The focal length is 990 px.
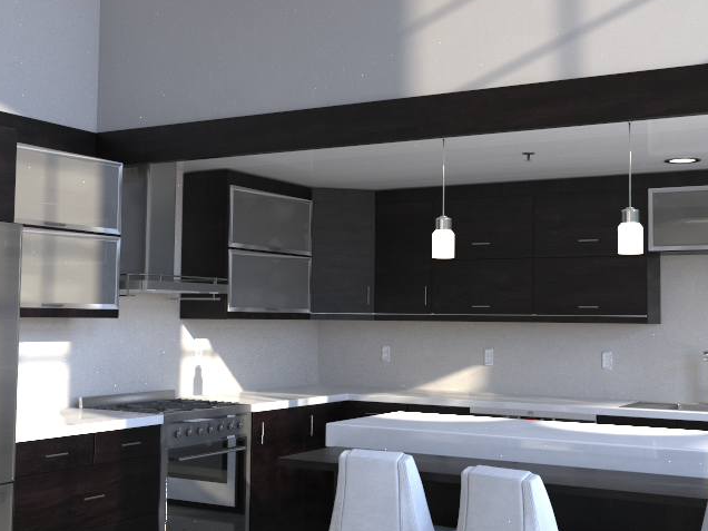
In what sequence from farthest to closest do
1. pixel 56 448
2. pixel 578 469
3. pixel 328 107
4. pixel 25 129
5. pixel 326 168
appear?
1. pixel 326 168
2. pixel 25 129
3. pixel 328 107
4. pixel 56 448
5. pixel 578 469

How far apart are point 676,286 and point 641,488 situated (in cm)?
336

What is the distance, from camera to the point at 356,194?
6.87 meters

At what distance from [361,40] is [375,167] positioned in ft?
4.30

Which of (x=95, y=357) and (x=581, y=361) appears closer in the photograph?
(x=95, y=357)

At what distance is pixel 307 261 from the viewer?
6.72 meters

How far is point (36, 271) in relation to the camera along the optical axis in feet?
15.5

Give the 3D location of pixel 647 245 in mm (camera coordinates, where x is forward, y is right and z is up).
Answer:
(5915, 1771, 121)

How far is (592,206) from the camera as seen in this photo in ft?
20.0

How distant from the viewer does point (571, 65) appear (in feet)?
13.6

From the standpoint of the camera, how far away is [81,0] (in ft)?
17.9

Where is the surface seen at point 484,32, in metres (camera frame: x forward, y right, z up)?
(4.35, 0.58, 1.03)

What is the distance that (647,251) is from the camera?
5912mm

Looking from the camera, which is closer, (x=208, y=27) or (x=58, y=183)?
(x=58, y=183)

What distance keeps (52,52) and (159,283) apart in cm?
136

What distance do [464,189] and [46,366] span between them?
2.89 m

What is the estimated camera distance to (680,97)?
387 centimetres

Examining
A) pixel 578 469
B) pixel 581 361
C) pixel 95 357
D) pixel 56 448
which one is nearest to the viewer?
pixel 578 469

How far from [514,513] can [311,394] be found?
364cm

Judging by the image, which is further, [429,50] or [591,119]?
[429,50]

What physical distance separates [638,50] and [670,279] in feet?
8.22

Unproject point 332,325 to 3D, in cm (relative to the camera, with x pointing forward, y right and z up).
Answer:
(742, -16, -45)

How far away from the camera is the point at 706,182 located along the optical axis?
5748 millimetres
